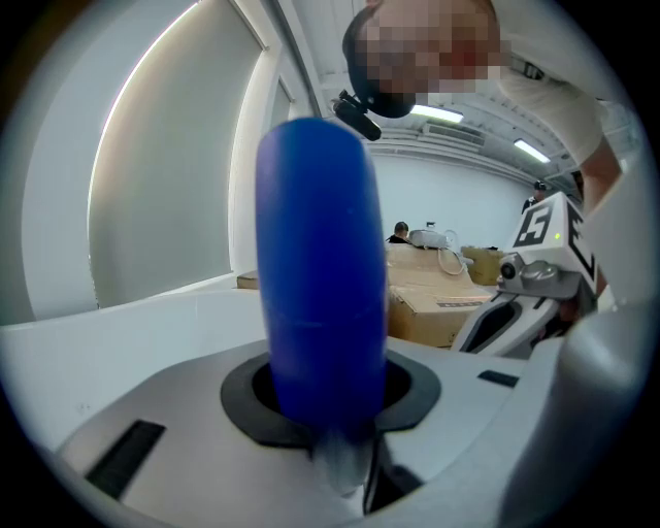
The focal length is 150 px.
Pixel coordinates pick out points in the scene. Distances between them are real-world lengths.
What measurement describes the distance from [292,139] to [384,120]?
3.292 meters

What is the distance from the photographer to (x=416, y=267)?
32.70 inches

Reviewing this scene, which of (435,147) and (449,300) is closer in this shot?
(449,300)

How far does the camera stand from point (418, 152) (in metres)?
2.467

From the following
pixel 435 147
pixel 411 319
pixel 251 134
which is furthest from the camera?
pixel 435 147

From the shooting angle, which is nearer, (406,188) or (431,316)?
(431,316)

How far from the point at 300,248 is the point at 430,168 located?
148.42 inches

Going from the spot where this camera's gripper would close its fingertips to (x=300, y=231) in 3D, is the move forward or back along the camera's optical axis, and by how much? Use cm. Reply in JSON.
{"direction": "back", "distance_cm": 5.6}

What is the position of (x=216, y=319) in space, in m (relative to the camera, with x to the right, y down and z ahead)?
(-0.348, 0.180, 0.402)

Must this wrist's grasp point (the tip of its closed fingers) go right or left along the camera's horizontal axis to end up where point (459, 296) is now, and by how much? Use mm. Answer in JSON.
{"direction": "right", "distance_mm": 603}

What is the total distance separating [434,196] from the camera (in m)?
2.640

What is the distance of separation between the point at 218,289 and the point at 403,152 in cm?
360.0

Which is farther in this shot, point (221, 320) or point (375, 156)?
point (375, 156)

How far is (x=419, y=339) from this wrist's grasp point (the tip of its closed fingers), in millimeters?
533

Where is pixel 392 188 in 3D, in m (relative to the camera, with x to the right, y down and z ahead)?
(1.236, -1.418, 2.742)

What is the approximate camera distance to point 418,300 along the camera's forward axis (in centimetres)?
55.9

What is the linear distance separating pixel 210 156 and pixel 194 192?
0.794 feet

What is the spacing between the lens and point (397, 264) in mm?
840

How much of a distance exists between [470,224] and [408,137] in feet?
7.070

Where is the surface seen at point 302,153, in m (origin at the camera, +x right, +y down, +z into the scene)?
(-0.010, -0.042, 0.053)

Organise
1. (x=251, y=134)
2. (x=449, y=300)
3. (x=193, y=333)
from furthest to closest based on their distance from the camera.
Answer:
(x=251, y=134)
(x=449, y=300)
(x=193, y=333)

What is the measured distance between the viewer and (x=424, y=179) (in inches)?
103.41

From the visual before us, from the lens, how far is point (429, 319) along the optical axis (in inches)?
18.25

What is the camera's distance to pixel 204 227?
70.5cm

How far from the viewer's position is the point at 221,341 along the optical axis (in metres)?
0.384

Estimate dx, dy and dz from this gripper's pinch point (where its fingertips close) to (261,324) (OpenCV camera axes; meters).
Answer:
(-0.211, 0.139, 0.318)

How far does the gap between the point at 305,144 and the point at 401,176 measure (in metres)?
3.408
